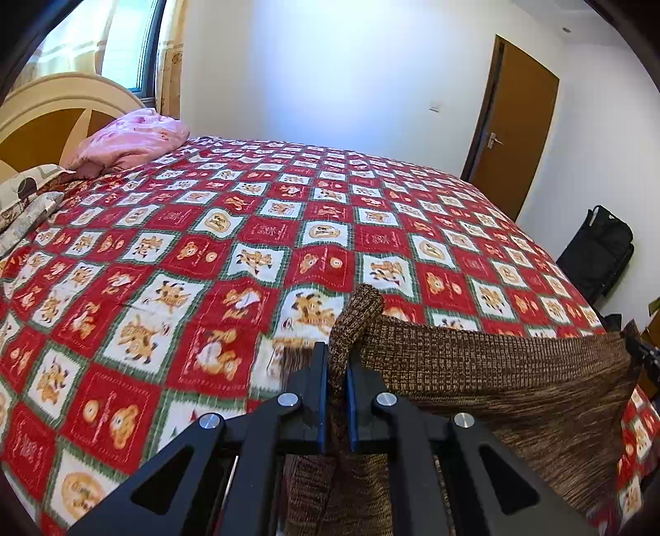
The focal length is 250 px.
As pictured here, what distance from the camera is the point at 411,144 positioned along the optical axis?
1.821m

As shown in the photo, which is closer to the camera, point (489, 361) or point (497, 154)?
point (489, 361)

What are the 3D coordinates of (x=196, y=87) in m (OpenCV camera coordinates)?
(-1.088, -1.576, 1.342)

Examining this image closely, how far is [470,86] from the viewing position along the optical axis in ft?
4.671

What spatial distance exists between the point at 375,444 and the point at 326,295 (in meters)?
0.236

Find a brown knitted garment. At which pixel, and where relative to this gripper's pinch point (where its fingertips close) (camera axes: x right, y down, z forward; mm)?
[503,371], offset (110, 21, 0)

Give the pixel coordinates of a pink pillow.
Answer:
[132, 139]

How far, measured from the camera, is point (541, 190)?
1789 mm

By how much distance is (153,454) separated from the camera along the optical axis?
0.418 feet

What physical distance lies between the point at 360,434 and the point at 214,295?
258 millimetres

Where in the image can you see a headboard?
(54, 111)

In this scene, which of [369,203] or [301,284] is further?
[369,203]

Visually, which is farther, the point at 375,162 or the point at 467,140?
the point at 467,140

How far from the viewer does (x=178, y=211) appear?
0.404m

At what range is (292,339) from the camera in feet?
0.796

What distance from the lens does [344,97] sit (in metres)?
1.582

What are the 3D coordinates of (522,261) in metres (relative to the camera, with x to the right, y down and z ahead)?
(0.466, -0.058, 0.495)

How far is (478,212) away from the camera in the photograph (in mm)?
680

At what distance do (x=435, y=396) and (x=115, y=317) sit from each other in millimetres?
318

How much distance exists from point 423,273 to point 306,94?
190.9 cm
